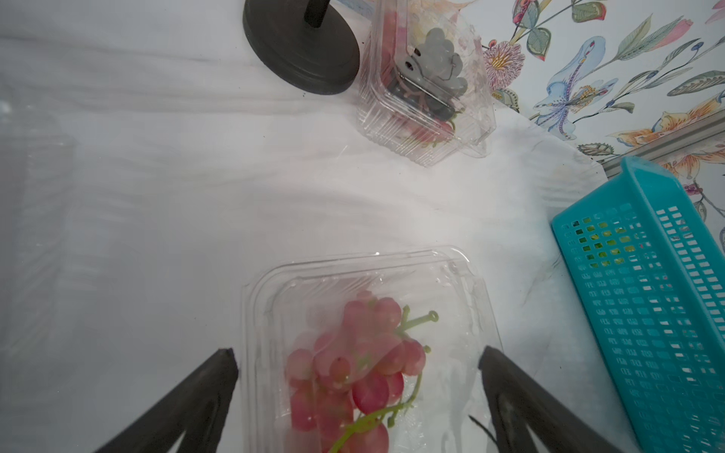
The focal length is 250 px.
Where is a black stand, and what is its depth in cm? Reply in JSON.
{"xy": [300, 36], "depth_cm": 22.3}
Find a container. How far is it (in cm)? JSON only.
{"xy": [426, 102], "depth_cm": 20.4}
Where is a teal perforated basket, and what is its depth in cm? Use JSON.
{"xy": [640, 250], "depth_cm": 27.7}
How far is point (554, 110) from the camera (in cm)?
47.3
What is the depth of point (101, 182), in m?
0.138
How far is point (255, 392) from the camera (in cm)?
13.9
